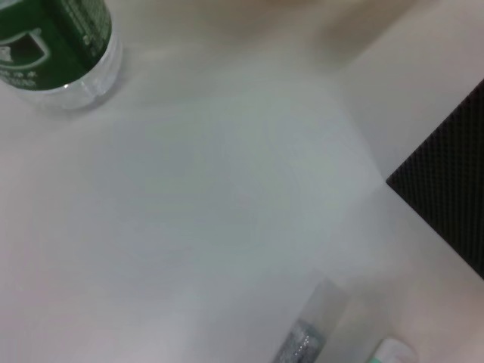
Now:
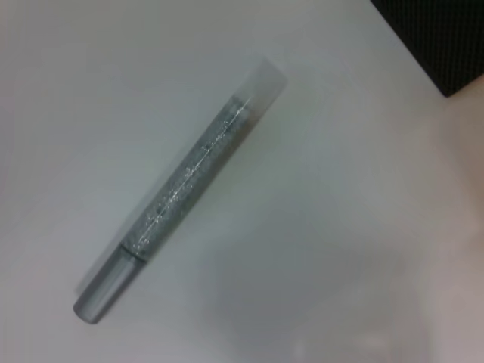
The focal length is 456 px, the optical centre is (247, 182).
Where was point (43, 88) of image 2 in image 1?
[98, 323]
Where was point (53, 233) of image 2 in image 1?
out of view
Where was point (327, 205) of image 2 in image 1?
out of view
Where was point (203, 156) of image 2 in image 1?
out of view
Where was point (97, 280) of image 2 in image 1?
out of view
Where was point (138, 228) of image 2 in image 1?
out of view
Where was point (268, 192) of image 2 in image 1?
out of view
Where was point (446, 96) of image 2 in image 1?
out of view
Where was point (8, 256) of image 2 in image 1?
out of view
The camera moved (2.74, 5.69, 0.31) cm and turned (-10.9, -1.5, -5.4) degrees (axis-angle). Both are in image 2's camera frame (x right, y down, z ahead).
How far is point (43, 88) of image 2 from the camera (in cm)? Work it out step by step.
Same point in image 1: (98, 323)
Lens distortion: small
With the camera's turn undone = (98, 323) rotated by (10.9, 1.5, 5.4) degrees = (108, 218)
Shift in y = 218 - 88 = 130 px
Pixels from centre = 218 - 182 = 36 px
Depth = (focal length × move down - pixels from centre × move ahead) / shift = (456 × 5.69 - 36 × 0.31) / 130 = (2594.64 - 11.16) / 130 = 2583.48 / 130 = 19.9 cm
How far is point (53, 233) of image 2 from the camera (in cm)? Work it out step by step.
Same point in image 1: out of view, so can't triangulate
Depth ≈ 19.6 cm
